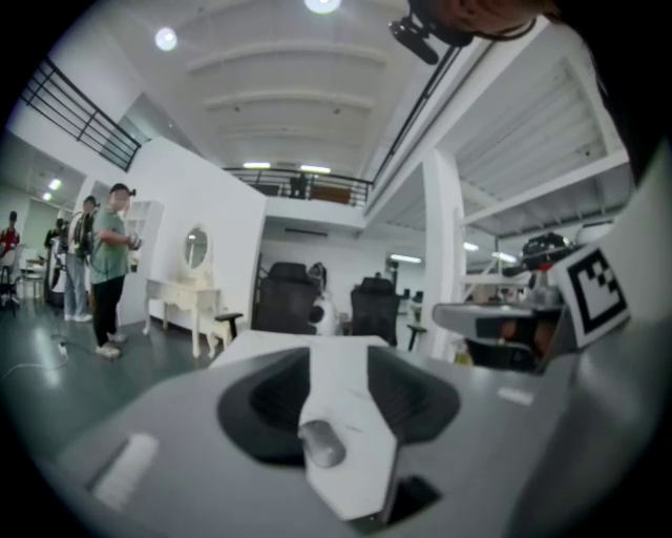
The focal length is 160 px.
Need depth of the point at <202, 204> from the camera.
~1.73 m

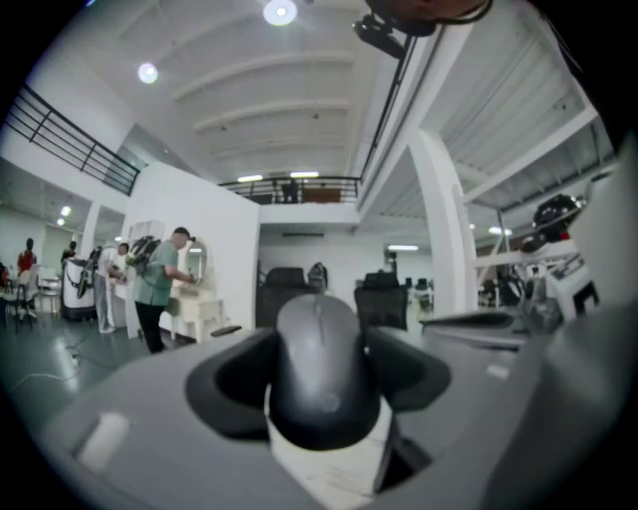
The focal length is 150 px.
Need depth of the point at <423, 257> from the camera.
~5.11 m

